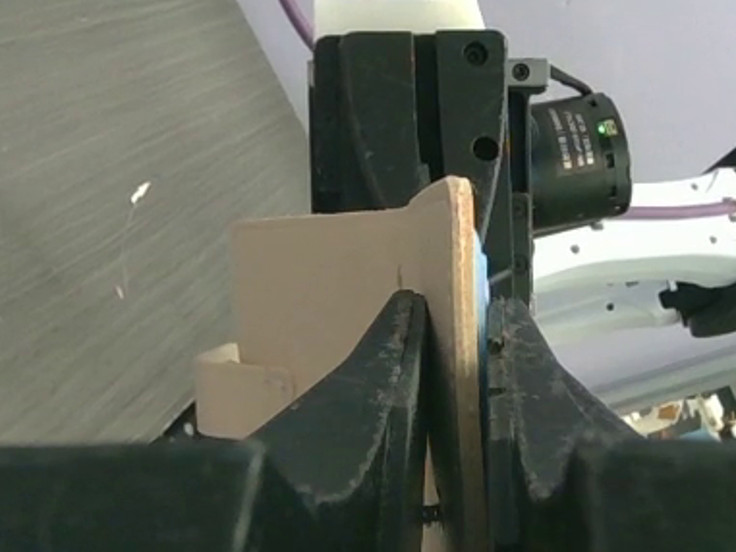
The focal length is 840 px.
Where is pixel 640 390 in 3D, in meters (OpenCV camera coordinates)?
(0.305, 0.128, 0.916)

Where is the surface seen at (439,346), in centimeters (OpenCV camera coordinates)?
(1.1, 1.1, 12.8)

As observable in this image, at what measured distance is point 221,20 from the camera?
0.84 meters

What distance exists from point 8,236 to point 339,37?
14.49 inches

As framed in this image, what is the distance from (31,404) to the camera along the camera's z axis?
0.53 m

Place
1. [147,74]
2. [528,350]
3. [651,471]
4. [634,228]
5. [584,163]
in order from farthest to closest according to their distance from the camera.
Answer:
1. [147,74]
2. [634,228]
3. [584,163]
4. [528,350]
5. [651,471]

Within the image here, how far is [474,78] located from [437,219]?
127mm

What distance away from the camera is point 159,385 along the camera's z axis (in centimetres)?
61.9

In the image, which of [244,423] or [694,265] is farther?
[694,265]

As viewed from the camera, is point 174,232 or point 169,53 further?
point 169,53

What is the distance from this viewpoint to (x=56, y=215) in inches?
23.13

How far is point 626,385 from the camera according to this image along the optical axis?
3.046ft

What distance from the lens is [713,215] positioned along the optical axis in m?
0.46

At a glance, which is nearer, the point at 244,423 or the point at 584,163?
the point at 244,423

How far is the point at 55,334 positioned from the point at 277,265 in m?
0.40

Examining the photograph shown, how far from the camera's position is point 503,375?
101mm

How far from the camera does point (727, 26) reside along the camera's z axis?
0.74 metres

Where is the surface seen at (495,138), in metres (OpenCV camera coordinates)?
(0.038, -0.041, 0.243)

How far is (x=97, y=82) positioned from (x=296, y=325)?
528 mm

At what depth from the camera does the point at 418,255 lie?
0.475 ft

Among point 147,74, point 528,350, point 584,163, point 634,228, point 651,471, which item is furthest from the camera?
point 147,74

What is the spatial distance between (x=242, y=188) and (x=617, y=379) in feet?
1.55
